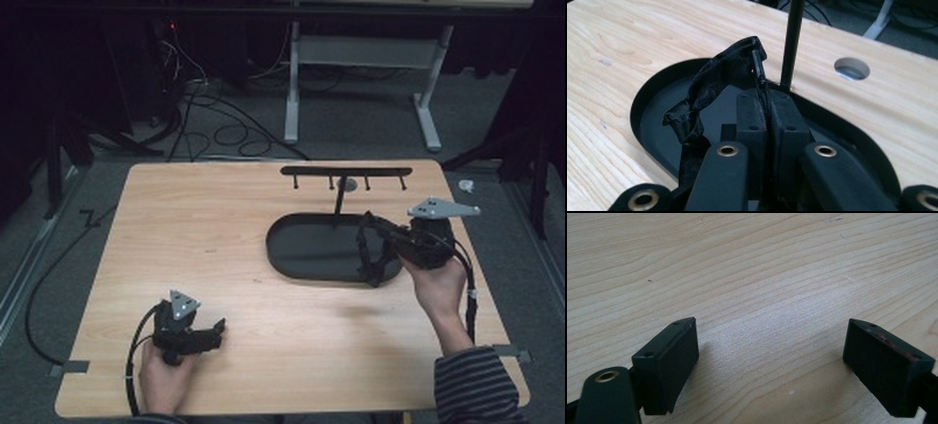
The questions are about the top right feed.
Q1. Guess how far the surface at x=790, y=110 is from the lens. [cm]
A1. About 9.4 cm.

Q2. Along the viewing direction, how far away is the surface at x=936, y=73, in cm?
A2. About 36.3 cm.

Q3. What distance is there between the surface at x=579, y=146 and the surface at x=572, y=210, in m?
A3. About 0.076 m.

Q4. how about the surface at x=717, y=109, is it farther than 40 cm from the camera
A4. No.

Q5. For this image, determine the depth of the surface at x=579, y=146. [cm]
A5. About 28.2 cm.

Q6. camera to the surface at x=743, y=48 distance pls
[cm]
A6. About 13.1 cm.

